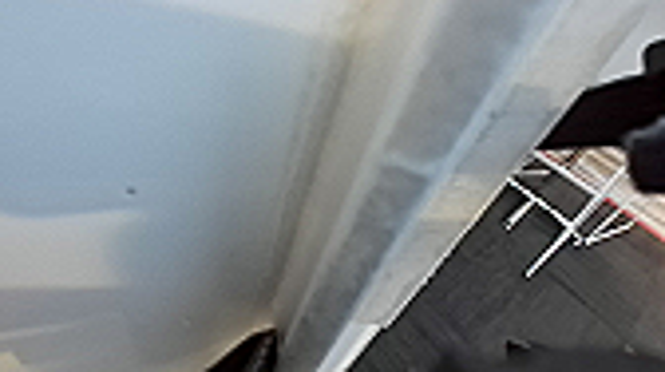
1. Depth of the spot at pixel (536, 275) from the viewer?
5.2 ft
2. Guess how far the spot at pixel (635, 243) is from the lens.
6.3 ft
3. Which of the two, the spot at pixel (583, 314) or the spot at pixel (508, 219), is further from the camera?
the spot at pixel (508, 219)
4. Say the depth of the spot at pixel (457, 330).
4.2 ft
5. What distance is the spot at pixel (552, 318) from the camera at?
4.6 ft
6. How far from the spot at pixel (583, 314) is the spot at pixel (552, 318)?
0.6 ft
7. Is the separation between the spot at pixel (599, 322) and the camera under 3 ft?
nope
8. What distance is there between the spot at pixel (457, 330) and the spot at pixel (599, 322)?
2.2 ft
